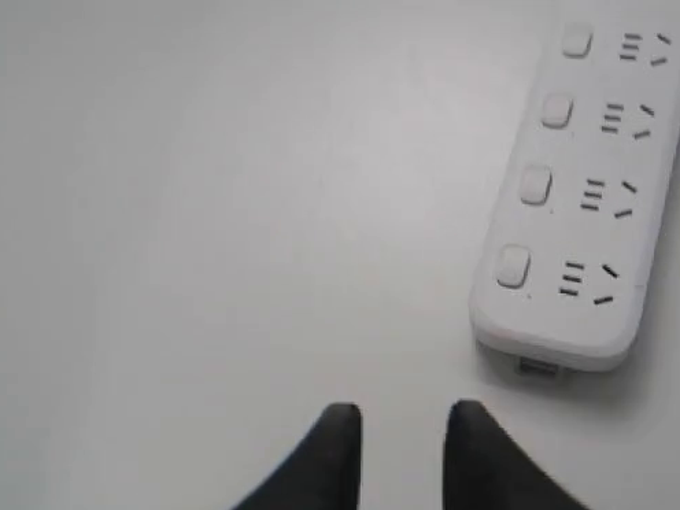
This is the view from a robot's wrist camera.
### tcp to the switch @ (x=513, y=266) along the approach axis, how far
I need it in centimeters.
17.8 centimeters.

### How far are you from the power strip @ (x=561, y=277)? Measure from the fingertips. I need it in centimeters.
18.5 centimeters.

### Could you tell me how far to the left or right the switch @ (x=513, y=266) is from the fingers? I need it in centimeters.
Right by 4.8 centimeters.

